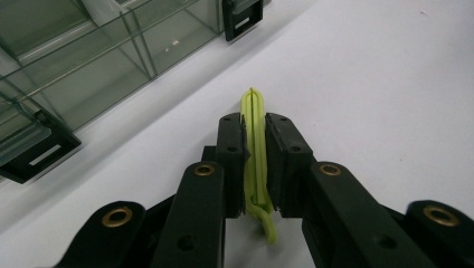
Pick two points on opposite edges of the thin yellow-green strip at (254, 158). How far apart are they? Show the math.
True span ≈ 5.6 cm
Opposite edges: (248, 90), (261, 223)
Apparent span = √((261 − 248)² + (223 − 90)²) = 134 px
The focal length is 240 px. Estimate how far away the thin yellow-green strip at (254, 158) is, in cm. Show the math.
Distance from the camera = focal length × true span ÷ apparent span = 240 × 5.6 ÷ 134 = 10.0 cm
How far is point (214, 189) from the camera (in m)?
0.06
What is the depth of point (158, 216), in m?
0.07
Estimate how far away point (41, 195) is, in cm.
10.0
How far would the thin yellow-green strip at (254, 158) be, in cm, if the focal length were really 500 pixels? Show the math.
Distance from the camera = focal length × true span ÷ apparent span = 500 × 5.6 ÷ 134 = 20.9 cm
